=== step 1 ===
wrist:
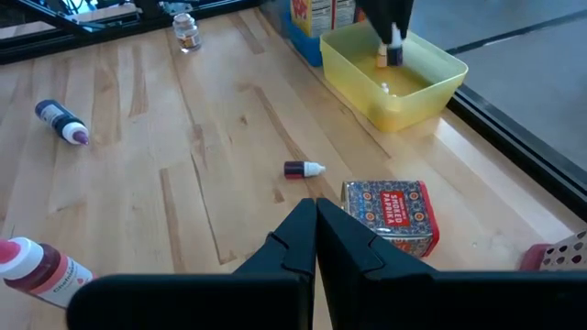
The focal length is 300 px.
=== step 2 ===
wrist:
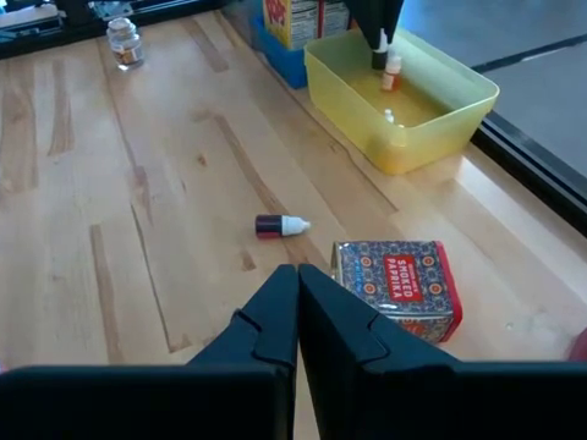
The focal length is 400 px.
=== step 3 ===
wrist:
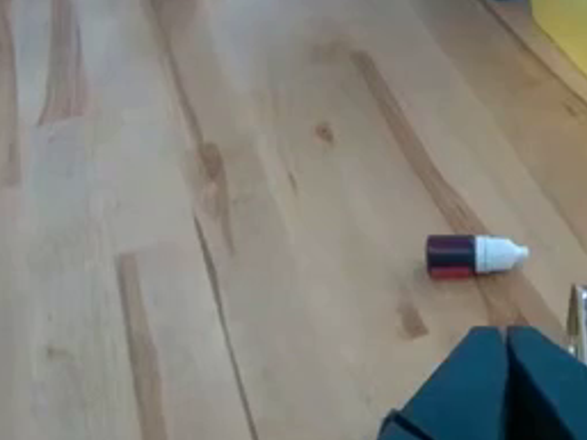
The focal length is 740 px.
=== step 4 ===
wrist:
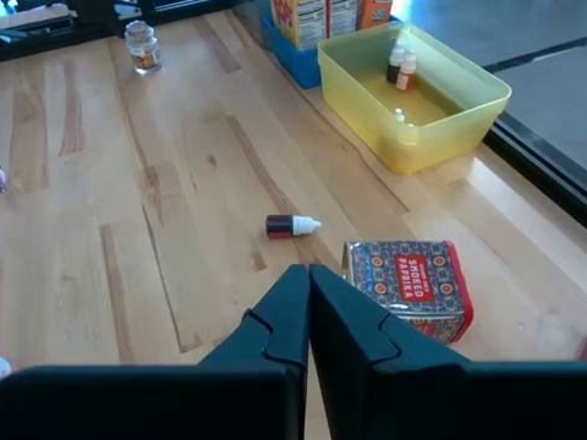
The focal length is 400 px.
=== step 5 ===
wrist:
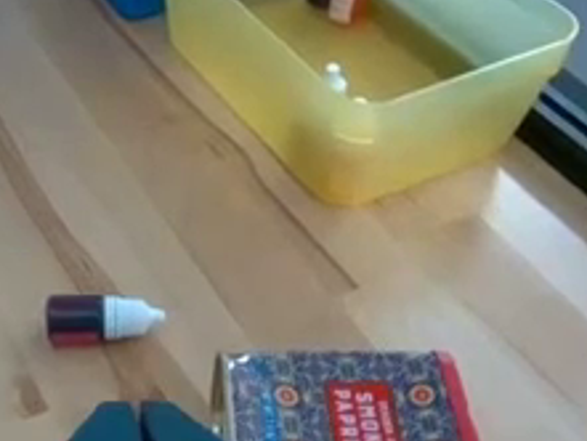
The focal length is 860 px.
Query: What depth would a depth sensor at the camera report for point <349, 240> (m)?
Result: 0.412 m from the camera.
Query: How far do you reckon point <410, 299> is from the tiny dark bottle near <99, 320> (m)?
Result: Estimated: 0.134 m.
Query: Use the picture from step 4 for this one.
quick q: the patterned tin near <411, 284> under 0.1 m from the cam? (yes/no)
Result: no
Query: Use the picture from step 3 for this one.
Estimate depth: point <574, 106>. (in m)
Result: That's 0.415 m.
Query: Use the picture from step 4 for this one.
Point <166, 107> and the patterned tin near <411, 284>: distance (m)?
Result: They're about 0.376 m apart.
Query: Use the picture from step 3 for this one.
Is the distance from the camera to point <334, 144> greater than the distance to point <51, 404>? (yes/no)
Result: yes
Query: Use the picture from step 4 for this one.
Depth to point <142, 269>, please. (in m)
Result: Depth: 0.343 m.
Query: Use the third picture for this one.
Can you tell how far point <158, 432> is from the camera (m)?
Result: 0.333 m from the camera.
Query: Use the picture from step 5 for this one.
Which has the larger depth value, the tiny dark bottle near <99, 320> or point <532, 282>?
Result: Point <532, 282> is further away.
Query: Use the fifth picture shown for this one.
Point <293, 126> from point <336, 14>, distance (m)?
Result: Straight line: 0.129 m.
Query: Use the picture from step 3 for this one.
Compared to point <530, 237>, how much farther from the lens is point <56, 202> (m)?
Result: Estimated 0.088 m.
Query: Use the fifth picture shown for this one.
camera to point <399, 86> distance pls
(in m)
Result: It's about 0.492 m away.
